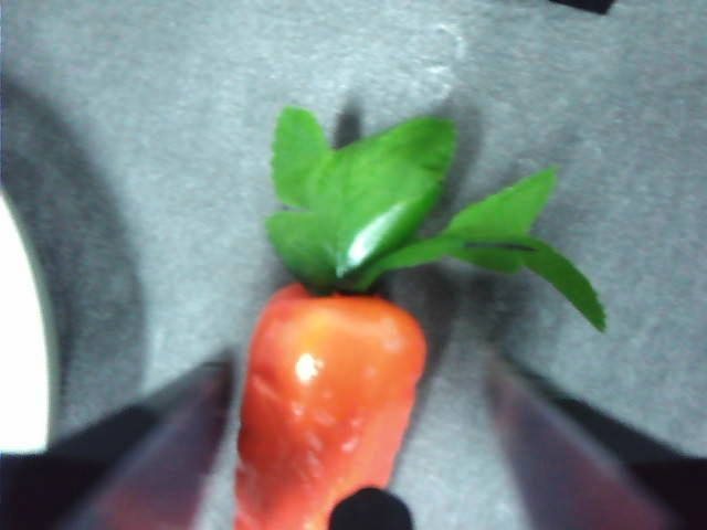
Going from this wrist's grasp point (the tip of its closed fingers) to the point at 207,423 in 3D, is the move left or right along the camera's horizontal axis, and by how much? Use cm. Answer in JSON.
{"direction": "left", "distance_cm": 3.4}

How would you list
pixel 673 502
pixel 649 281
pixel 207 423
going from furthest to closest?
pixel 649 281
pixel 207 423
pixel 673 502

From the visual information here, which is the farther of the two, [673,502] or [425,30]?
[425,30]

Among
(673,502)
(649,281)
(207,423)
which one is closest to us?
(673,502)

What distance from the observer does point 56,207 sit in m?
0.15

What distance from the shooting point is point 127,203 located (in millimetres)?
150

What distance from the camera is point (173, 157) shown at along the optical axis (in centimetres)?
14.9

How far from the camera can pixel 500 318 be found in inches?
5.45

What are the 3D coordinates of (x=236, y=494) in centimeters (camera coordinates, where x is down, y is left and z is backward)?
(5.2, 2.8, -11.2)

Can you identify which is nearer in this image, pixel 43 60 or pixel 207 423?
pixel 207 423

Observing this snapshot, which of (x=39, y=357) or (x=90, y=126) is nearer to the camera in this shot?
(x=39, y=357)

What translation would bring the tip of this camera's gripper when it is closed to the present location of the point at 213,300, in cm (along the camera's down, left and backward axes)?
(-1.5, 4.4, -1.3)

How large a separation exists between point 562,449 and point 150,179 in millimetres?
130

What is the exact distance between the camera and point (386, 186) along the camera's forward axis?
11.0cm

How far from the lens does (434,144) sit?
115 millimetres

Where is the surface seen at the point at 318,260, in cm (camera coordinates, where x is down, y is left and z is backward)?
(-0.1, 1.0, -11.0)

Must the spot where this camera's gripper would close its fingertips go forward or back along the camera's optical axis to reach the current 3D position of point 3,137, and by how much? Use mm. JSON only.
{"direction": "forward", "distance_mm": 20}

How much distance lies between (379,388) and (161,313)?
7.9cm

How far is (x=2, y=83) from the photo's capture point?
15.5cm

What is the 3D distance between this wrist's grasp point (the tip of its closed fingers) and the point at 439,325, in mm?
24

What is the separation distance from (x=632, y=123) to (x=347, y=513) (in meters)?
0.12

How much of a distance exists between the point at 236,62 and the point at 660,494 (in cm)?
14.4

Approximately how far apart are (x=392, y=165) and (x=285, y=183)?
0.03 m

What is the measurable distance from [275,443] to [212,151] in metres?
0.09

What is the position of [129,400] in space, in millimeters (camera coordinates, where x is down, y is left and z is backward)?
(41, 69, -148)

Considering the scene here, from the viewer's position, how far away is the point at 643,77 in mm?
137

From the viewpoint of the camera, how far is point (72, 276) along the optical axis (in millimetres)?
151
